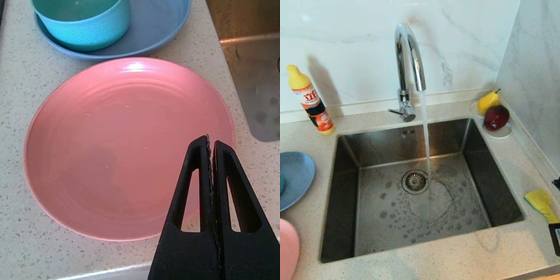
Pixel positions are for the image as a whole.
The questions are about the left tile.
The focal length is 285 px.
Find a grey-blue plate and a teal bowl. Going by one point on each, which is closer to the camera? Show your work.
Grey-blue plate: at (158, 25), depth: about 38.3 cm
Teal bowl: at (84, 21), depth: about 30.9 cm
Compare the depths: 30.9 < 38.3
Answer: teal bowl
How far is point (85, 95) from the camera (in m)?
0.316
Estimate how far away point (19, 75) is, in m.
0.347
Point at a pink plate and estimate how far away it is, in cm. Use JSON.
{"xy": [127, 147], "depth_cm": 30.1}
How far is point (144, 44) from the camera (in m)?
0.366
